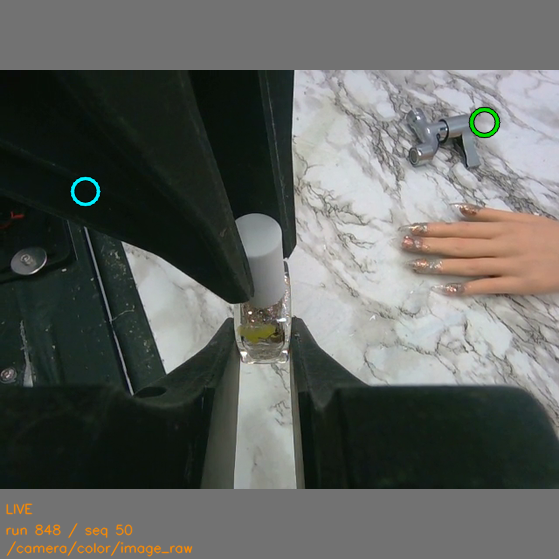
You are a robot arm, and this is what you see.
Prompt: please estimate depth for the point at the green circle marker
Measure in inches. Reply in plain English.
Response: Somewhere near 16.9 inches.

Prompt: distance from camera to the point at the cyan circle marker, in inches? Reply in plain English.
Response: The point at the cyan circle marker sits about 3.2 inches away.

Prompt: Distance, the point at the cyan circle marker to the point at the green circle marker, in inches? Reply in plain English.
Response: Roughly 19.6 inches in a straight line.

